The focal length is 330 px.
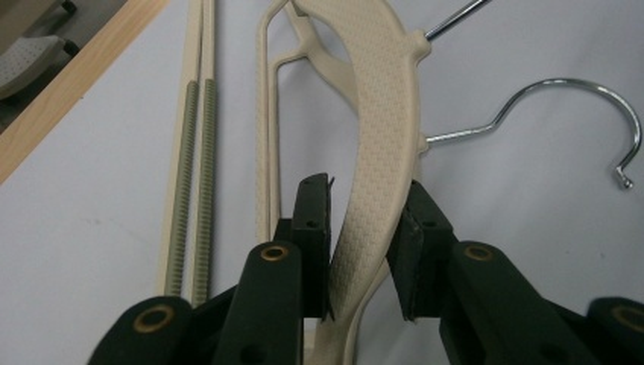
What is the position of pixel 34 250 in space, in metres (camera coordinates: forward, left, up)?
(0.191, 0.169, -0.040)

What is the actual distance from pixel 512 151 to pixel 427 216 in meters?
0.085

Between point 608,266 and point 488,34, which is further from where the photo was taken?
point 488,34

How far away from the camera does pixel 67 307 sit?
169 millimetres

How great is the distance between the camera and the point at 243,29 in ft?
0.702

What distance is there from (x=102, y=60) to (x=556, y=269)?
1.157 feet

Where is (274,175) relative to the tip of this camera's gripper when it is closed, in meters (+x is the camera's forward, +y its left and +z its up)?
(0.048, 0.033, 0.011)

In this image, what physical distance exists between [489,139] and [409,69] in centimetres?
8.5

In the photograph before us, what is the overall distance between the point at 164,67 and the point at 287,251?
20.4 cm

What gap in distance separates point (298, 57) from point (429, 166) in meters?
0.099

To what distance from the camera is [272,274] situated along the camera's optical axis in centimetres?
6.3

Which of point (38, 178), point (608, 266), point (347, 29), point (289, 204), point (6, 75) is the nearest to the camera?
point (347, 29)

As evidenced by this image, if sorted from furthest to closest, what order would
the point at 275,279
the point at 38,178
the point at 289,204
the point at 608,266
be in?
the point at 38,178 → the point at 289,204 → the point at 608,266 → the point at 275,279

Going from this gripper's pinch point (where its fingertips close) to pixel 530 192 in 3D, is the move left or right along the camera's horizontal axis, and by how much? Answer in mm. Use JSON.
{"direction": "right", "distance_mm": 71}

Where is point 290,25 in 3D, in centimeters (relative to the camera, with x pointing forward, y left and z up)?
(20.2, 2.0, 9.7)

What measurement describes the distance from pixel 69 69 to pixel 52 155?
0.401ft

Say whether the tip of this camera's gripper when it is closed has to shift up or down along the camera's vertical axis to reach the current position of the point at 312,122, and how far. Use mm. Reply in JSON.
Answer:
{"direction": "up", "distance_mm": 38}

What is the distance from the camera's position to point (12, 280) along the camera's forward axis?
7.36 inches

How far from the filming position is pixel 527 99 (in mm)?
141

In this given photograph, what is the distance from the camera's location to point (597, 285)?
10.9 cm

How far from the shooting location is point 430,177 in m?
0.140

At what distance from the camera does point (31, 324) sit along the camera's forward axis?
0.171 meters

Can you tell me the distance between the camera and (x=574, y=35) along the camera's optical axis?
146mm

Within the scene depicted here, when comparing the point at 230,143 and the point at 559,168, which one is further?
the point at 230,143

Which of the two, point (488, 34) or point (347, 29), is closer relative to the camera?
point (347, 29)

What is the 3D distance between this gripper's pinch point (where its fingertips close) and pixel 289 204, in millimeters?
45

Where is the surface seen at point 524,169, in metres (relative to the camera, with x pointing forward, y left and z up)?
(0.130, -0.080, 0.005)
